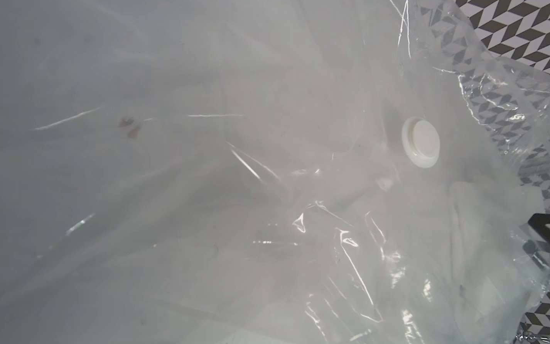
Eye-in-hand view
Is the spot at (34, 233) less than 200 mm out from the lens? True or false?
true
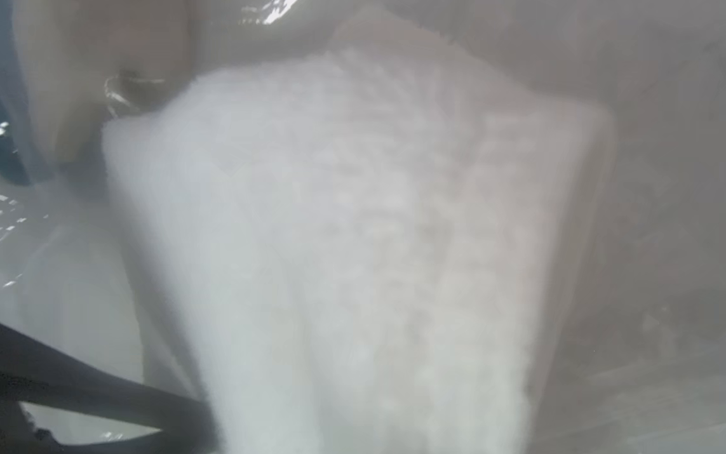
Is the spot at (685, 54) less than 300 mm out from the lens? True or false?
true
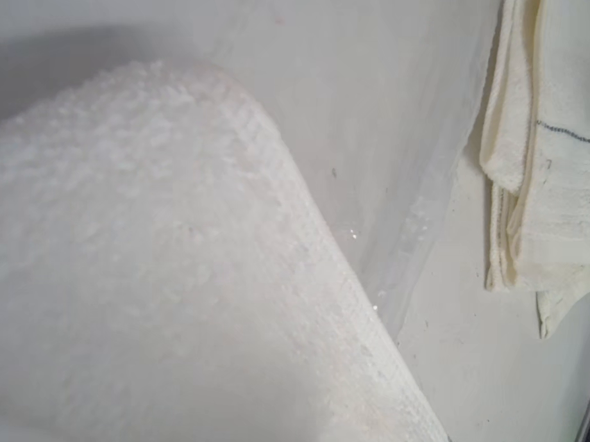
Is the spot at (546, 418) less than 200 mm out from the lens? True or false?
false
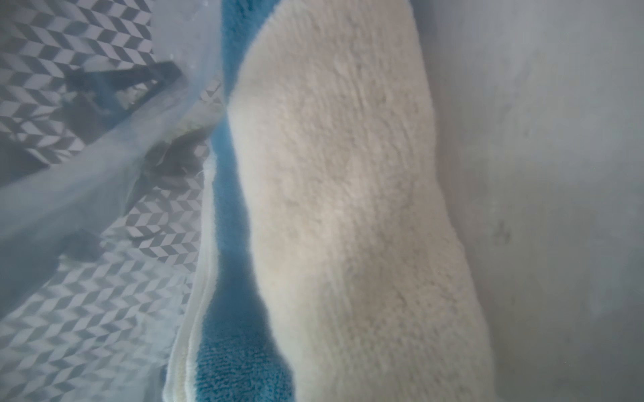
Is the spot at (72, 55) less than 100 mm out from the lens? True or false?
false
